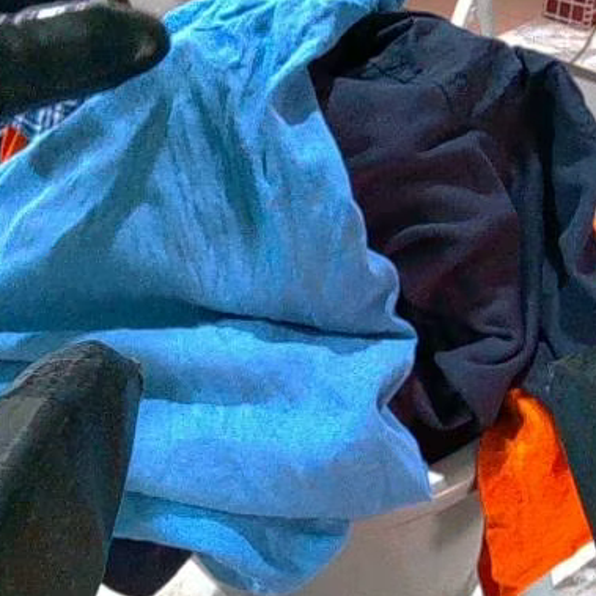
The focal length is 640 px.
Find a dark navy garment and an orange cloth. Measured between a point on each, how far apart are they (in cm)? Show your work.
Dark navy garment: pixel (472, 143), depth ≈ 23.1 cm
Orange cloth: pixel (521, 445), depth ≈ 22.5 cm
Difference in the image plane ≈ 11.0 cm
Depth difference = 23.1 - 22.5 = 0.6 cm
Total distance = √(difference in the image plane² + depth difference²) = √(11.0² + 0.6²) = 11.0 cm
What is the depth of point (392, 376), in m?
0.222
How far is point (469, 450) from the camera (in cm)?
24.5
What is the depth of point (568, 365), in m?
0.100
